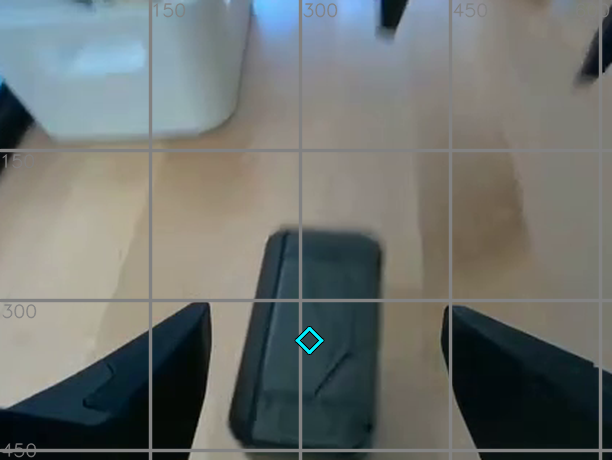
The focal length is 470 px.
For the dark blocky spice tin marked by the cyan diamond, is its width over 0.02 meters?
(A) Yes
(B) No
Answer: A
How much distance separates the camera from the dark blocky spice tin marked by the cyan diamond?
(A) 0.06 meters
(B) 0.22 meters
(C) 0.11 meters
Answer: C
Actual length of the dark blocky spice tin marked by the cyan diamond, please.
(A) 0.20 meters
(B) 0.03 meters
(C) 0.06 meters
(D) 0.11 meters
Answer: C
